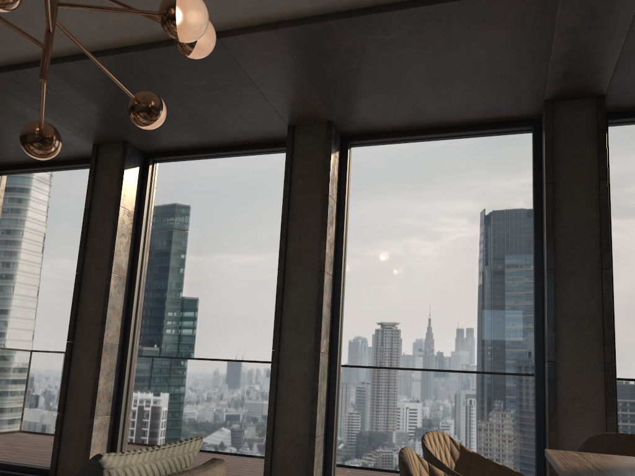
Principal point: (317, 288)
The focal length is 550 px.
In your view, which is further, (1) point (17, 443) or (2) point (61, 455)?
(1) point (17, 443)

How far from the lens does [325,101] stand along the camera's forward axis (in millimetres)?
4001

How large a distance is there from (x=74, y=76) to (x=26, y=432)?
3209 mm

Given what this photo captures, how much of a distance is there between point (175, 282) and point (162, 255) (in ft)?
0.98

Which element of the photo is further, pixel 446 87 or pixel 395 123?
pixel 395 123

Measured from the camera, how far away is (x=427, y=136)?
431 cm

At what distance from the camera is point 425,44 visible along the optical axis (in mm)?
3266

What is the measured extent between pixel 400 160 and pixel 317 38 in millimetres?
1375

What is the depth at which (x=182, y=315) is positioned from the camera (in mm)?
4744

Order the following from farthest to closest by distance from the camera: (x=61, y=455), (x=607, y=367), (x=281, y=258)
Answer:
(x=61, y=455) → (x=281, y=258) → (x=607, y=367)

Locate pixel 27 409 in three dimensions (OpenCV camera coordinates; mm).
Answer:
(-2688, 1124, 5078)

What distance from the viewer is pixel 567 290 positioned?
11.7 ft

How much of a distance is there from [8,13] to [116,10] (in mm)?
1656

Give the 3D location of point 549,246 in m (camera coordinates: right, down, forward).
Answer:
(1.54, -0.28, 3.63)

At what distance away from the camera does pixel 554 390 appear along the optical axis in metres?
3.47

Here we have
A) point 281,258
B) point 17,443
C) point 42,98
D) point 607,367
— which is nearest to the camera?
point 42,98

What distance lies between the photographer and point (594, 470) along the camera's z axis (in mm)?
1748

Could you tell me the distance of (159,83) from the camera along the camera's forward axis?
3875 mm

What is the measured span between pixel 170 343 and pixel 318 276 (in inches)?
59.8

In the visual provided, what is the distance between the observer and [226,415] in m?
4.45

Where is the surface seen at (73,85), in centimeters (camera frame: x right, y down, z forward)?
(-177, -147, 397)

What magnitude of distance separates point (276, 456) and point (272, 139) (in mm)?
2595

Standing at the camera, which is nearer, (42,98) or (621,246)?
(42,98)
